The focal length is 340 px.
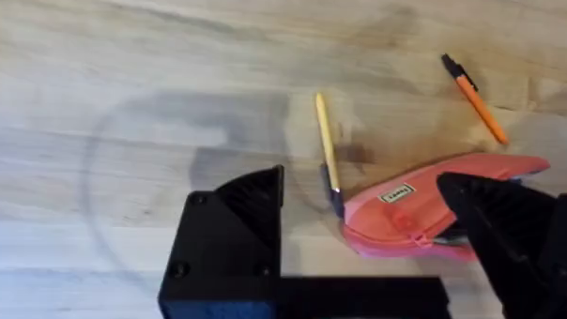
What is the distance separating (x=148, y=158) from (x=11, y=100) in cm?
14.7

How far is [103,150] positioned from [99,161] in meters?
0.013

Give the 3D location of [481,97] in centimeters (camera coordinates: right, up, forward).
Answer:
(25.9, 8.2, 44.7)

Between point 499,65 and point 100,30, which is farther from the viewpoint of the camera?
point 499,65

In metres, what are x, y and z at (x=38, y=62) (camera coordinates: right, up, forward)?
(-0.257, 0.102, 0.360)

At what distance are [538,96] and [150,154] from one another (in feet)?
1.654

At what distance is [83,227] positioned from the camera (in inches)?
14.10

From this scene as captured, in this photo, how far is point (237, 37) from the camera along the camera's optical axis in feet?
1.303

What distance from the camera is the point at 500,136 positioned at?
1.454ft

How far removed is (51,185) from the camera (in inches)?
13.97

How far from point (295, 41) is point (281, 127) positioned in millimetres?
104

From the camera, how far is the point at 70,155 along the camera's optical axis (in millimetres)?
360

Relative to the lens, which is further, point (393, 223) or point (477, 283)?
point (477, 283)

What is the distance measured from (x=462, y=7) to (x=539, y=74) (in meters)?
0.141

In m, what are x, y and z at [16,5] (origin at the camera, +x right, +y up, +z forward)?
(-0.280, 0.162, 0.359)

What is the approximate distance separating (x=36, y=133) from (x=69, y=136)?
32 millimetres

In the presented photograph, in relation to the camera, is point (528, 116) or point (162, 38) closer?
point (162, 38)

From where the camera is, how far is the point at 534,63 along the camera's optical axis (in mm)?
462

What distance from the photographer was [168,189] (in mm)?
375

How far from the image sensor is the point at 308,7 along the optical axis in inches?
16.24

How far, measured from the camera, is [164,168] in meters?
0.376
